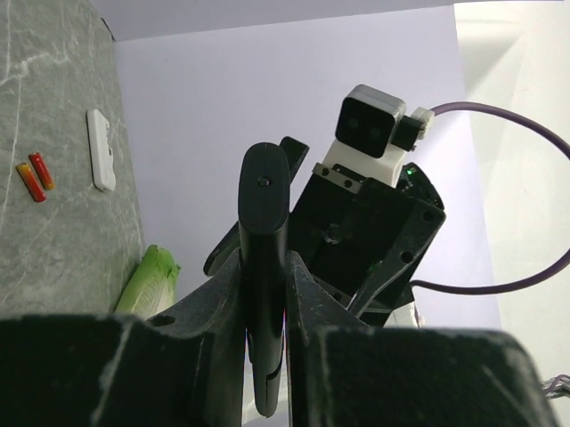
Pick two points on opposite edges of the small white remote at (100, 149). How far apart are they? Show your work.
True size ≈ 13.5 cm
Opposite edges: (97, 110), (105, 191)
Size in pixels = √((105 − 97)² + (191 − 110)²) = 81 px
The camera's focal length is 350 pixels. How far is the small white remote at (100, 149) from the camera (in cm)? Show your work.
Depth = focal length × true size ÷ size in pixels = 350 × 13.5 ÷ 81 = 58.3 cm
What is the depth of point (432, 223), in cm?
22.6
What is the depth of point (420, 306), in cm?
89.3
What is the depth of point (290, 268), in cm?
11.9
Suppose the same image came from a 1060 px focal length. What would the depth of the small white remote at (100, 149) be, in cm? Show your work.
Depth = focal length × true size ÷ size in pixels = 1060 × 13.5 ÷ 81 = 176.7 cm
